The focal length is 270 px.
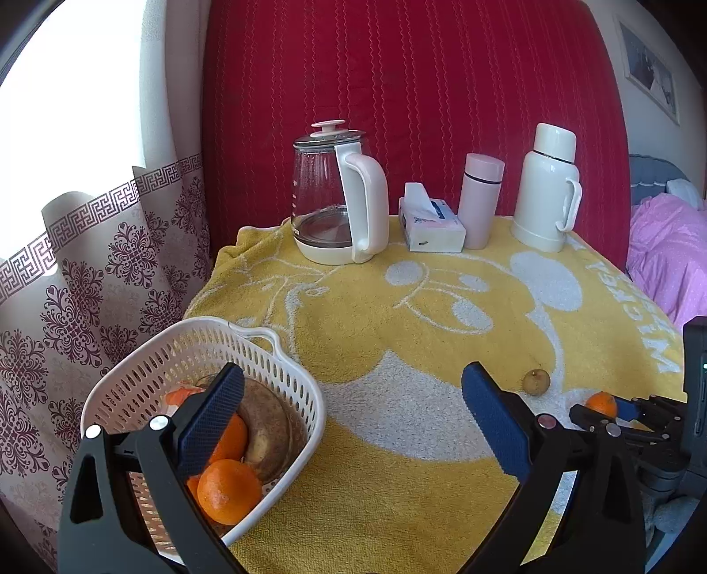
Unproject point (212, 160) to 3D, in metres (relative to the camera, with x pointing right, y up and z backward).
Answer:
(-0.449, 0.418, -0.731)

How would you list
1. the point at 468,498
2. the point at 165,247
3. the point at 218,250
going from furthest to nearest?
the point at 218,250
the point at 165,247
the point at 468,498

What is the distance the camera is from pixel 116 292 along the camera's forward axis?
15.92 inches

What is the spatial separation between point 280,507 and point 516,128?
1050 mm

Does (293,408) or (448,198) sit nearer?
(293,408)

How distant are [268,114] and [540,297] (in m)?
0.826

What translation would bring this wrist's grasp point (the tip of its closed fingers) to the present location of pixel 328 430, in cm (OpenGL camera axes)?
(-1.8, -8.0, -6.9)

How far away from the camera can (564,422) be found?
17.2cm

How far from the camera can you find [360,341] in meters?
0.277

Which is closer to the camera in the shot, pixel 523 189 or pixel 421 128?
pixel 523 189

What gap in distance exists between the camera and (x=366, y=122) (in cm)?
68.3

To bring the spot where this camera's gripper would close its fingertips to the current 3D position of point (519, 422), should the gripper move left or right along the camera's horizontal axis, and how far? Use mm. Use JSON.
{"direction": "right", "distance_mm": 53}

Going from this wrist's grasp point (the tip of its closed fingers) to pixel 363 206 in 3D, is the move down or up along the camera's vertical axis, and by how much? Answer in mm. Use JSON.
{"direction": "up", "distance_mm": 142}

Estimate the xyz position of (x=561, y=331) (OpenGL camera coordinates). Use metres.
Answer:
(0.266, -0.053, -0.263)

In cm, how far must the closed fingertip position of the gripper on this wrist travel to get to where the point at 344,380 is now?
12.0

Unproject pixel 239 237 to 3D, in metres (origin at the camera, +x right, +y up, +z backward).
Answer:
(-0.188, 0.087, -0.428)

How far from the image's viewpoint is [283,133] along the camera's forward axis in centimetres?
69.6

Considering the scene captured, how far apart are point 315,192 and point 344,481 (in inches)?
13.49

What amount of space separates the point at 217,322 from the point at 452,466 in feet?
0.723

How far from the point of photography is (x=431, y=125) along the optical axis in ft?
2.230

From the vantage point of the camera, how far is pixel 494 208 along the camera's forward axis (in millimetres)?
392

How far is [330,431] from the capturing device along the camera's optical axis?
199 millimetres

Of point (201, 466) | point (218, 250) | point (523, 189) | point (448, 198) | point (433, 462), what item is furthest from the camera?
point (218, 250)

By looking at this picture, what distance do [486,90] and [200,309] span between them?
0.968 meters

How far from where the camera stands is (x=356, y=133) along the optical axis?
33.4cm

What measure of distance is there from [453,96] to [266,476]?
3.101 feet

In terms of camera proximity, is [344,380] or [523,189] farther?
[523,189]
